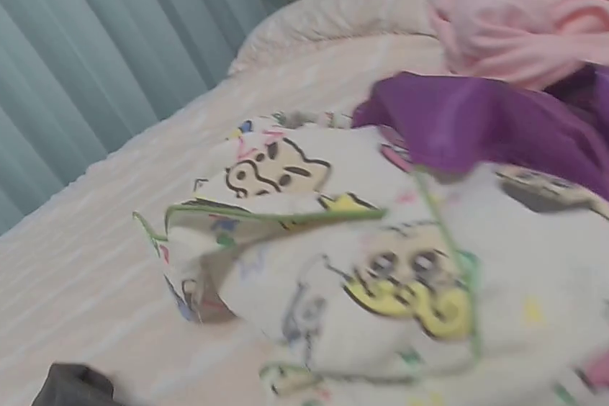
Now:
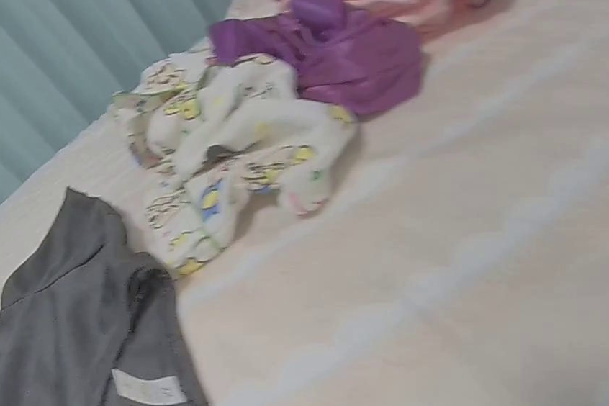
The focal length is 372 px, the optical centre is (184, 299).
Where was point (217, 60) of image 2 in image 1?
[412, 158]
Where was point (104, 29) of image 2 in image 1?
[87, 77]
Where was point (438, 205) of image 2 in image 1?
out of view
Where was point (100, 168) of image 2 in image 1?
[92, 276]
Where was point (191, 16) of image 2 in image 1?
[186, 71]
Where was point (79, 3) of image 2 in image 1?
[62, 46]
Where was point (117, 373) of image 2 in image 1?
out of view
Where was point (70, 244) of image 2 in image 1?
out of view
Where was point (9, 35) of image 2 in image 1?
out of view
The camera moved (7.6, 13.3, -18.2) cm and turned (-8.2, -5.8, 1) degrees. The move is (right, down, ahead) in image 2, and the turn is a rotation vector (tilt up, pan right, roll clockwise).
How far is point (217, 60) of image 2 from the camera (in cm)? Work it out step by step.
Same point in image 1: (412, 158)
Lens distortion: too large to triangulate
Depth ≈ 29.3 cm
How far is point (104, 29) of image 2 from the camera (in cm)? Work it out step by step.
Same point in image 1: (87, 77)
Lens distortion: too large to triangulate
Depth ≈ 121.2 cm
